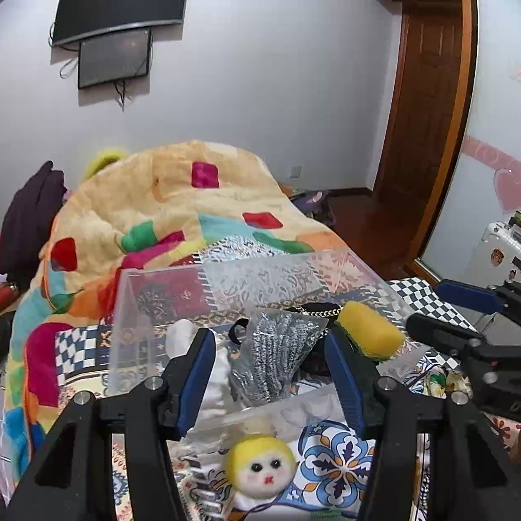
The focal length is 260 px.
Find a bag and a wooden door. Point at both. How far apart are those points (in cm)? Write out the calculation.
Bag: at (275, 354), depth ≈ 18.4 cm
Wooden door: at (422, 103), depth ≈ 142.0 cm
Offset across the image ≈ 177.2 cm
Depth offset = 142.0 - 18.4 = 123.6 cm
Straight-line distance = √(offset across the image² + depth offset²) = √(177.2² + 123.6²) = 216.0 cm
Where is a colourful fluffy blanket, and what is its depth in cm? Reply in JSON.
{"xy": [170, 208], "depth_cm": 57.6}
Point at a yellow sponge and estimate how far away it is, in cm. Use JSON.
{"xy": [371, 333], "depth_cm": 20.0}
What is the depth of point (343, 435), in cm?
17.8
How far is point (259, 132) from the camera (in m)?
1.500
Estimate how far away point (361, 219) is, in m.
1.895
